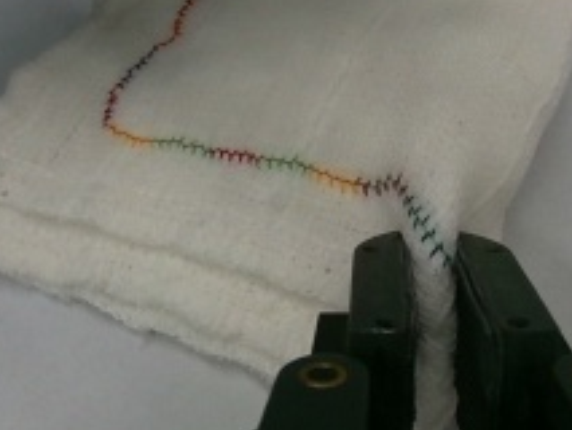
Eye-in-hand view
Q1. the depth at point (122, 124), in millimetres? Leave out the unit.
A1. 167

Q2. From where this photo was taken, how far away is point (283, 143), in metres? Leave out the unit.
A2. 0.13

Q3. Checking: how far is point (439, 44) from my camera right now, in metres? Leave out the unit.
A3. 0.13

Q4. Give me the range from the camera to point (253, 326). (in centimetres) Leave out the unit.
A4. 11

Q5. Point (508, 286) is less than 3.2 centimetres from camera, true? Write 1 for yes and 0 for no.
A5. 0

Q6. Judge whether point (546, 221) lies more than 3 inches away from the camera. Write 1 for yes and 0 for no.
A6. 1

